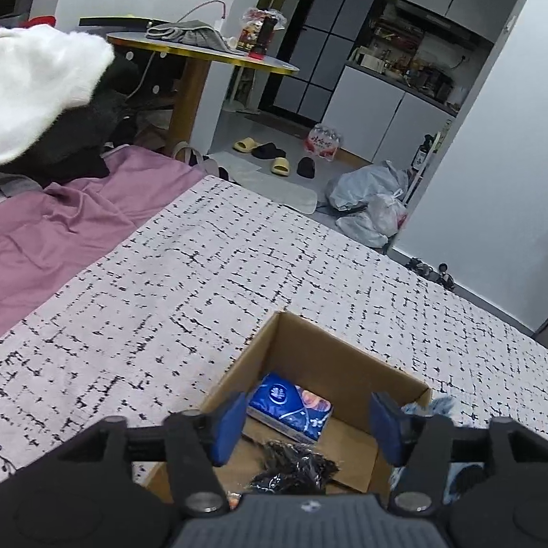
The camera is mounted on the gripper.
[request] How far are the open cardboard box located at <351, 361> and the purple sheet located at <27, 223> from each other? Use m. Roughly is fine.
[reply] ~0.50 m
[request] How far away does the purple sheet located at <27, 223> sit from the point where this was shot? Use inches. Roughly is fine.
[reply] ~15 in
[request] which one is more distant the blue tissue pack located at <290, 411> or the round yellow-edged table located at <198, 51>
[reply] the round yellow-edged table
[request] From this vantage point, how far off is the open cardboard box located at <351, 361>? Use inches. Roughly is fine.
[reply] ~12 in
